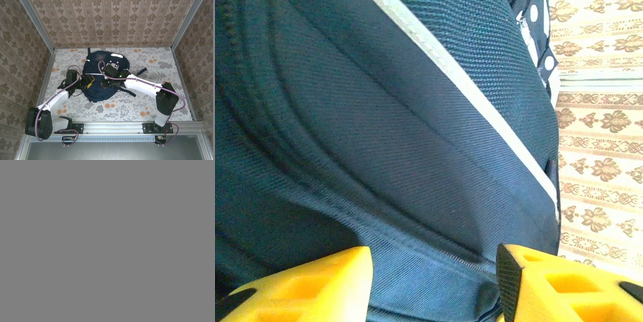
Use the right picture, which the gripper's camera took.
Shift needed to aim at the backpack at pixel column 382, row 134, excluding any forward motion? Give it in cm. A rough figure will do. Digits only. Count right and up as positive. -2, 4
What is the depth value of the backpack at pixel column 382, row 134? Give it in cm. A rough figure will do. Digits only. 8
